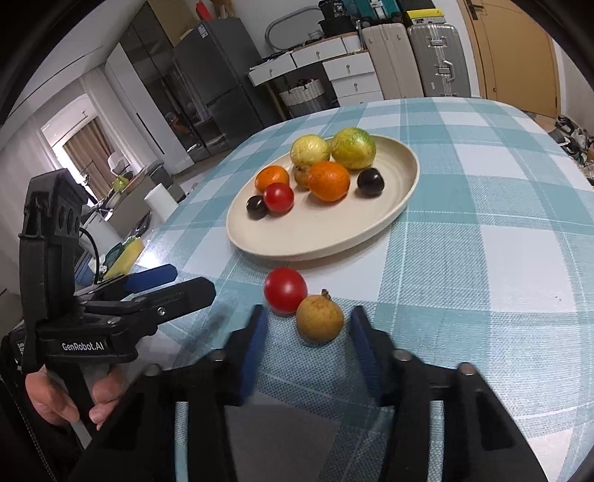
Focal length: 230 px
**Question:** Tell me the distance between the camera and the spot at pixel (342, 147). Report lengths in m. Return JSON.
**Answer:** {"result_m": 0.215}

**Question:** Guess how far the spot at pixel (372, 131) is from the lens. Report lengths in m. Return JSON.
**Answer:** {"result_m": 0.317}

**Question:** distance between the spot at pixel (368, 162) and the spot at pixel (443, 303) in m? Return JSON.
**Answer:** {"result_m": 0.165}

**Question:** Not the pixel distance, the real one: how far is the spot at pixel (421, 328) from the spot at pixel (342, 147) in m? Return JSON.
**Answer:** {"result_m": 0.185}

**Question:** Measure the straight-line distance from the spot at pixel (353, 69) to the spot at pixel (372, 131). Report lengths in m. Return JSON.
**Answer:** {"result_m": 1.618}

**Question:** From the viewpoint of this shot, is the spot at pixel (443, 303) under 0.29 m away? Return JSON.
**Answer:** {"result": true}

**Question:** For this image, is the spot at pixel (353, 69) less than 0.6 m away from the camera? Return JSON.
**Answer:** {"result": false}

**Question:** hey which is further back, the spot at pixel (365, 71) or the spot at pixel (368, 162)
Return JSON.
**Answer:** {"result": "spot at pixel (365, 71)"}

